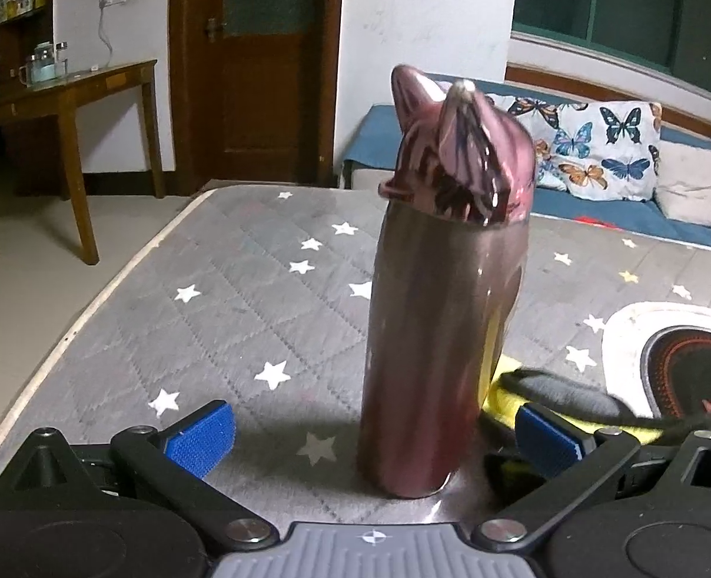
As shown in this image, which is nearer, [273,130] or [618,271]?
[618,271]

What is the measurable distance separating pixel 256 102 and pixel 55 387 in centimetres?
228.0

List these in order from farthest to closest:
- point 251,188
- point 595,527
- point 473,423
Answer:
point 251,188, point 473,423, point 595,527

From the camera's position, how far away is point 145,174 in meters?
2.189

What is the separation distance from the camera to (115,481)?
8.1 cm

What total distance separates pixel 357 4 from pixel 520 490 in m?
2.010

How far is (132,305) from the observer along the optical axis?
33.5 cm

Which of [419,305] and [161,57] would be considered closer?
[419,305]

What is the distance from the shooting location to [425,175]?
0.127 meters

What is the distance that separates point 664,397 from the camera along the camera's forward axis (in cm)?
25.1

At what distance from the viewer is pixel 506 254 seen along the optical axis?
135 millimetres

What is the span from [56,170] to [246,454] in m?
2.701

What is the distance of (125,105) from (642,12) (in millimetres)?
3111

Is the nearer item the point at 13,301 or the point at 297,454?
the point at 297,454

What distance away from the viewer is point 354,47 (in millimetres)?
1790

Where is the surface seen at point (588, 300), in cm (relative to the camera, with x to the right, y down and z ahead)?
(20.6, 0.9, 35.2)

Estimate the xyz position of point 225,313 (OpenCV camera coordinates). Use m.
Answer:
(-0.102, 0.019, 0.334)

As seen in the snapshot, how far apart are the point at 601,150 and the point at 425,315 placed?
194.6 cm

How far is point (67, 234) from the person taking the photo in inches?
72.17

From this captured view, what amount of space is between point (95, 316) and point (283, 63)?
85.03 inches

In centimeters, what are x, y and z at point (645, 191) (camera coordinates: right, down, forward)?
(133.7, -46.2, 168.1)

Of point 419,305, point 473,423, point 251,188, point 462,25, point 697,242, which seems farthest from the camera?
point 462,25

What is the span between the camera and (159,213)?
206.1 centimetres
